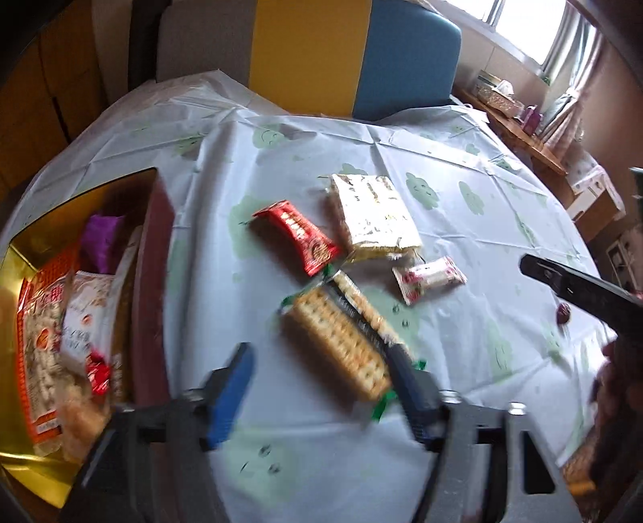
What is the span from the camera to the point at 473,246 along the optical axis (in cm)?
25.3

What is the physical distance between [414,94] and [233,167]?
2.704 feet

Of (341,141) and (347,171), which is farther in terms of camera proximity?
(341,141)

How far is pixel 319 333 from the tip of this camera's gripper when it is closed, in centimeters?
2.8

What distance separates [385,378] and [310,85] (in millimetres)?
878

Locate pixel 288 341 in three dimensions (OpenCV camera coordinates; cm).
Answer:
(-2.2, 4.3, 17.0)

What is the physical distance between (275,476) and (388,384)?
0.097 m

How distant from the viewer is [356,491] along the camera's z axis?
0.122 meters

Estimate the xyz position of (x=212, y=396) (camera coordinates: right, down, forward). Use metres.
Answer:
(-0.035, 0.038, 0.070)

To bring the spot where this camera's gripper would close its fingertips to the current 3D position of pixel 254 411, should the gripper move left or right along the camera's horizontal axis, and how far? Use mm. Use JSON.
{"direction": "left", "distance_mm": 42}

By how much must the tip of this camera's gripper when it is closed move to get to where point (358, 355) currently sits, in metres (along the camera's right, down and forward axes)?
(0.026, 0.014, 0.024)

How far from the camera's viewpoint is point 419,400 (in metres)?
0.073

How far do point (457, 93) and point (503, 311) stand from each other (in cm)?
118.5

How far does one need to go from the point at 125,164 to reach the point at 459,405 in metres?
0.426

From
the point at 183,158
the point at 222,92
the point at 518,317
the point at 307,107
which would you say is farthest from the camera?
the point at 307,107

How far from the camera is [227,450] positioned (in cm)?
12.4

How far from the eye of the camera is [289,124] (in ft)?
0.992

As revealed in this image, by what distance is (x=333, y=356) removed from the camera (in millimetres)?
156

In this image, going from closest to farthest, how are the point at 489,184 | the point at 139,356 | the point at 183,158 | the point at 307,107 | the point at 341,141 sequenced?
the point at 139,356 < the point at 183,158 < the point at 341,141 < the point at 489,184 < the point at 307,107

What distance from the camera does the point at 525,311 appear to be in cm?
22.1

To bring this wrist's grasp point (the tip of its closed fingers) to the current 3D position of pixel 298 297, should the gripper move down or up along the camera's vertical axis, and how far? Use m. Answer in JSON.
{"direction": "up", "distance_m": 0.024}

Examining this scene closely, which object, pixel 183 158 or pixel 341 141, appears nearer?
pixel 183 158

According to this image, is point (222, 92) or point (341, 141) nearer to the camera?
point (341, 141)

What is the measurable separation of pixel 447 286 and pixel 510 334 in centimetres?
9.7

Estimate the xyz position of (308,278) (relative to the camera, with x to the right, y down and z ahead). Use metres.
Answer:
(-0.009, -0.002, 0.196)

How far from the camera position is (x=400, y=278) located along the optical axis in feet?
0.670

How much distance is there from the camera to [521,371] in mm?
181
